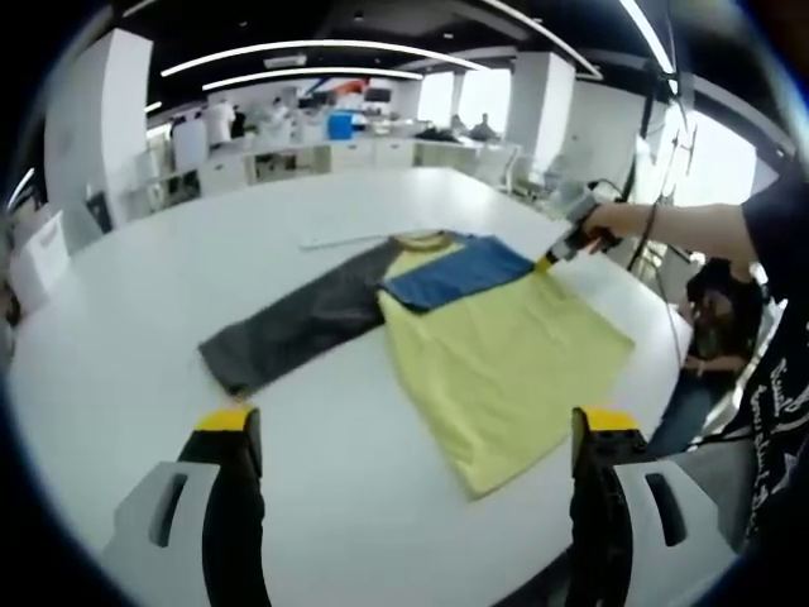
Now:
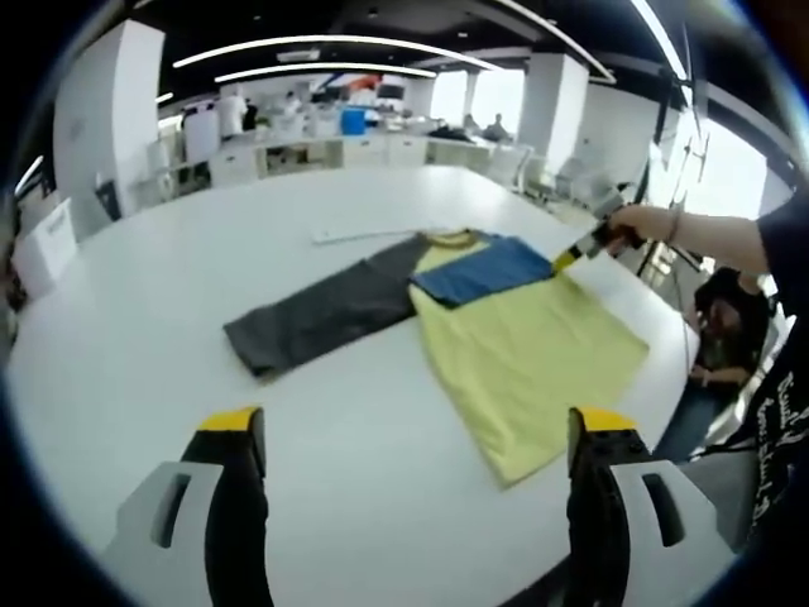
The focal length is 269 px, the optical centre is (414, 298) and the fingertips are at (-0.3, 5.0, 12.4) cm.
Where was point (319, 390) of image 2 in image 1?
[289, 404]
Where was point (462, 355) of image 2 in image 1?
[429, 363]
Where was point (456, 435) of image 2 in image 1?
[424, 447]
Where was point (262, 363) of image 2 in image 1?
[236, 381]
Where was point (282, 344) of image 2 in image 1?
[254, 360]
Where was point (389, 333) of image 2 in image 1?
[358, 342]
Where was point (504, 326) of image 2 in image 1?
[476, 330]
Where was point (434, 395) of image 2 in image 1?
[401, 406]
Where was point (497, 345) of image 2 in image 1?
[467, 351]
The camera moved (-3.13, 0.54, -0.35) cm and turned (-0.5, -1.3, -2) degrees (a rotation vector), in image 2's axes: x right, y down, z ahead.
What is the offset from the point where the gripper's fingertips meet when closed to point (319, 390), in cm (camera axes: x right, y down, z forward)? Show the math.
Match in image 1: (289, 404)
Lens distortion: too large to triangulate
Depth by eye ≈ 24.6 cm
Right of the camera ≈ -9.6 cm
Down from the camera ≈ 9.2 cm
From the fingertips = (right, down, depth) − fingertips = (-9.6, 9.2, 24.6) − (-0.3, 5.0, 12.4) = (-9.3, 4.2, 12.2) cm
Would the fingertips close on that exact spot? no
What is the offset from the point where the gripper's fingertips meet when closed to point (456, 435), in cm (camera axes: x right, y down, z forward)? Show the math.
Match in image 1: (424, 447)
Lens distortion: too large to triangulate
Depth by eye ≈ 22.5 cm
Right of the camera ≈ 3.9 cm
Down from the camera ≈ 12.8 cm
From the fingertips = (right, down, depth) − fingertips = (3.9, 12.8, 22.5) − (-0.3, 5.0, 12.4) = (4.2, 7.8, 10.1) cm
Would the fingertips close on that exact spot? no
